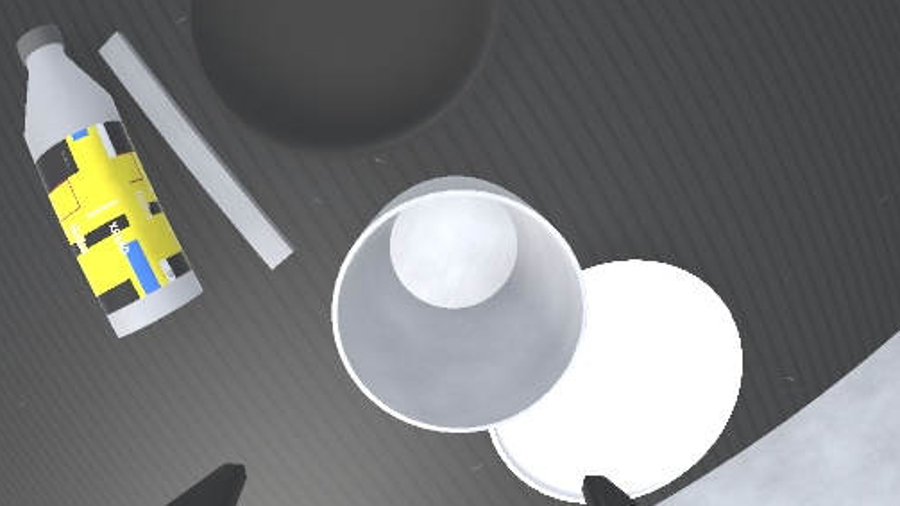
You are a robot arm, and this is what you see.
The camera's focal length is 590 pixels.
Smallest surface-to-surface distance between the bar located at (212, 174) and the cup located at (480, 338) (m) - 0.06 m
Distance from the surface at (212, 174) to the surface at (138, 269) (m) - 0.07 m
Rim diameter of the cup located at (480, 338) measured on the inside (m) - 0.09 m
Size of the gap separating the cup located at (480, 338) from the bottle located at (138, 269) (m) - 0.11 m
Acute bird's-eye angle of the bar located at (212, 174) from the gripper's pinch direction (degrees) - 48°
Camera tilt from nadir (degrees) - 13°
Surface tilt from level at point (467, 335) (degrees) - 84°
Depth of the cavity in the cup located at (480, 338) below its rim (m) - 0.13 m
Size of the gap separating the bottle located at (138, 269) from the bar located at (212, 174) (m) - 0.01 m
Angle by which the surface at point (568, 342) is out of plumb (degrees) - 1°
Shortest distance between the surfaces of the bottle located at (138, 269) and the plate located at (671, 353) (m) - 0.18 m
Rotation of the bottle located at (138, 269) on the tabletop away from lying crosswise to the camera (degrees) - 65°
